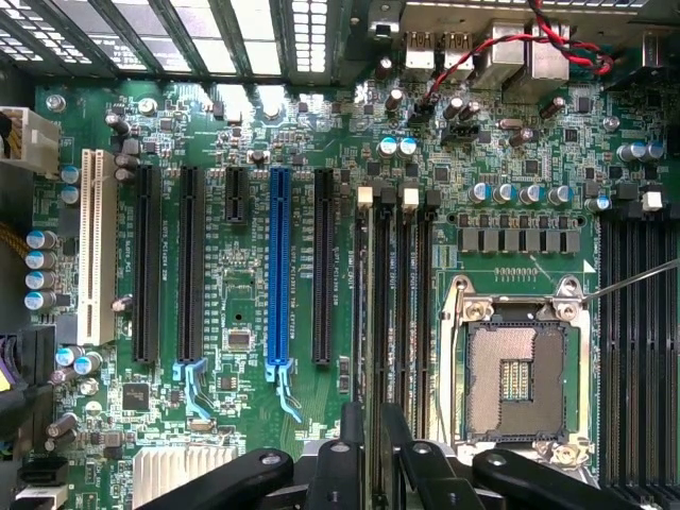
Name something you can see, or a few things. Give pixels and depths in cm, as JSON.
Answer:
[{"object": "bare CPU socket", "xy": [516, 372], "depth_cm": 20.7}]

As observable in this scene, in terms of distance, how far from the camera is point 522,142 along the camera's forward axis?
0.203m

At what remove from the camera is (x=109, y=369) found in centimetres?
19.6

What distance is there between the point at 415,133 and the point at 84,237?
161 mm

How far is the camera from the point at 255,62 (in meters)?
0.186

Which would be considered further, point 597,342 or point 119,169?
point 597,342

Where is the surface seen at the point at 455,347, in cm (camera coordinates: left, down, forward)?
(-5.5, 4.2, 19.9)

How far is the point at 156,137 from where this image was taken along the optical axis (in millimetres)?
199

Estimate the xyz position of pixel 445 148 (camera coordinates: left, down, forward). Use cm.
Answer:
(-5.3, -5.6, 20.7)

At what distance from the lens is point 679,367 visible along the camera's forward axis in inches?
8.29

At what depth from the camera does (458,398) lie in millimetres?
205

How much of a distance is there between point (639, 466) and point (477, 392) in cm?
9.2

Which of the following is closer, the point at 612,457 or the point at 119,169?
the point at 119,169

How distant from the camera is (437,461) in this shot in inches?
3.69

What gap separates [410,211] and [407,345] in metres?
0.065

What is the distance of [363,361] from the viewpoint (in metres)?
0.202

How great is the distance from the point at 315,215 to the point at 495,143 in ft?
0.322
